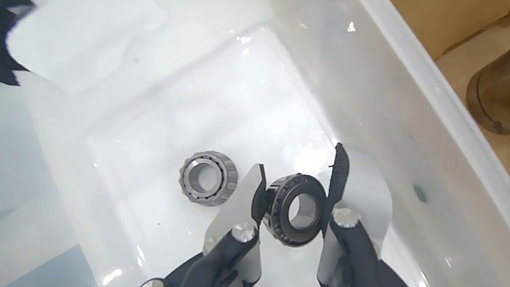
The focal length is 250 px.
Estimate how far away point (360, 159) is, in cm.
11.0
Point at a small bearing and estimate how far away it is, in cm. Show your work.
Location: (222, 166)
Edges: (208, 150), (208, 205)
Span in pixels = 205 - 150 = 55 px
True span ≈ 3.6 cm
Depth = focal length · true span / span in pixels = 250 · 3.6 / 55 = 16.4 cm
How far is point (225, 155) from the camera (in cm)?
17.6
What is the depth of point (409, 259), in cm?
15.6
